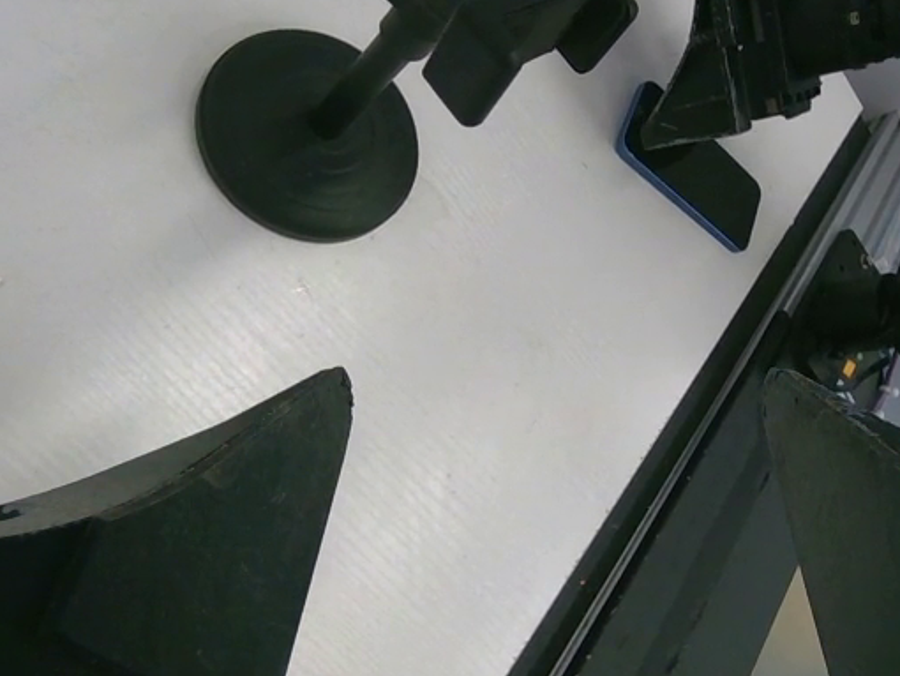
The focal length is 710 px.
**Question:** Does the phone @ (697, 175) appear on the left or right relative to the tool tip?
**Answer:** right

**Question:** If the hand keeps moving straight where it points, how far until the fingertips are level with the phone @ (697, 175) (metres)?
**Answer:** approximately 0.344 metres

